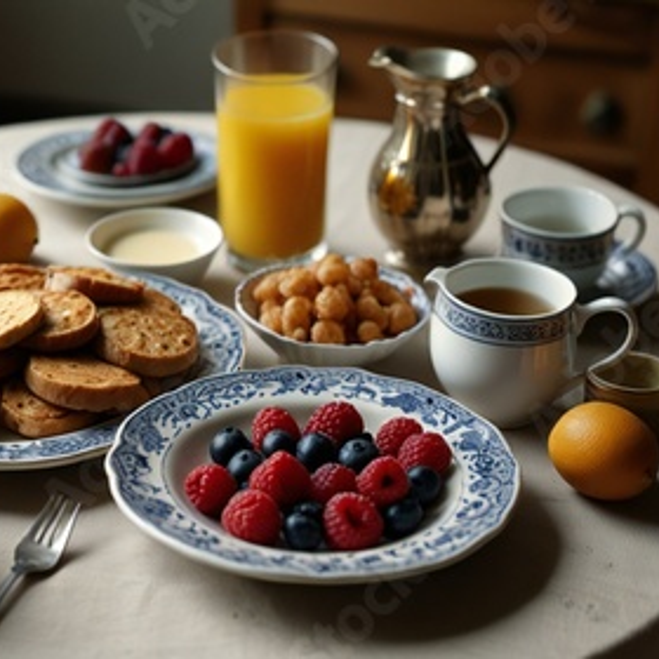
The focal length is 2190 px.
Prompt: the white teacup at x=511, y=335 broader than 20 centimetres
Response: No.

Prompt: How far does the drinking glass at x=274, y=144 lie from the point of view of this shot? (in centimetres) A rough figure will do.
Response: 143 centimetres, roughly.

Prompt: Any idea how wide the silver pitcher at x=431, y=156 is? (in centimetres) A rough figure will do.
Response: Close to 8 centimetres.

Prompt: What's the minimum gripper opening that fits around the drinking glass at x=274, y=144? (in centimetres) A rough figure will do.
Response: Something like 7 centimetres.

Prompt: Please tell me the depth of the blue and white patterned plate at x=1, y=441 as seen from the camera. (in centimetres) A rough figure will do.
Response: Depth: 121 centimetres.

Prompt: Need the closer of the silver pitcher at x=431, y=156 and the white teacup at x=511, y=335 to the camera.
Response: The white teacup sits closer.

